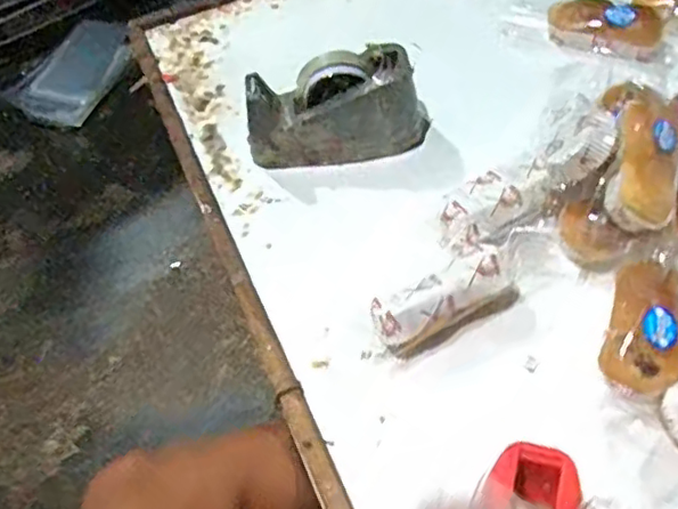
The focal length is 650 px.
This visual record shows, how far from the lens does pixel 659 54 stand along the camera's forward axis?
32.06 inches

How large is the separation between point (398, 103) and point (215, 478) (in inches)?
17.47

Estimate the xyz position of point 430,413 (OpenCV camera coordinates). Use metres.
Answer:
(0.085, 0.148, 0.606)

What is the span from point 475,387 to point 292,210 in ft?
0.97

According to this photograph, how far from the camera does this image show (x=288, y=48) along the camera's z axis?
909 millimetres

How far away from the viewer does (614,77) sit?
0.79 meters

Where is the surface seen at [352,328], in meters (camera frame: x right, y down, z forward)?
(0.014, 0.075, 0.661)

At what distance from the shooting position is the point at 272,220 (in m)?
0.76

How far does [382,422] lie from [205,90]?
51.1 centimetres

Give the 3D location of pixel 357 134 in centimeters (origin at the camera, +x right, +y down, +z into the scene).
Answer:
(2.1, -13.9, 75.3)

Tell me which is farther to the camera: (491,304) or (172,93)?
(172,93)

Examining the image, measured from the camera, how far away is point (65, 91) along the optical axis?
1.16 meters

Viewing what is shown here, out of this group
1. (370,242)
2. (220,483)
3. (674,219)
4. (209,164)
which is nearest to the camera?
(220,483)

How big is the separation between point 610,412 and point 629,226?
0.18 metres

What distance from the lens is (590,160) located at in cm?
61.7

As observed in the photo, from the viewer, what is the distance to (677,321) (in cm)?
57.4

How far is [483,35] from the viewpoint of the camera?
0.92 m

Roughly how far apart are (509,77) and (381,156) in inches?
10.42

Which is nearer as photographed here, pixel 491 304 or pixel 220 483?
pixel 220 483

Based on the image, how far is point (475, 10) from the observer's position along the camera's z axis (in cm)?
93.8

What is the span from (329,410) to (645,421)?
28.1cm

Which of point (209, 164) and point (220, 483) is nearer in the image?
point (220, 483)

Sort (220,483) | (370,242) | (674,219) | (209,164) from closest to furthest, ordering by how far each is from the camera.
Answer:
1. (220,483)
2. (674,219)
3. (370,242)
4. (209,164)
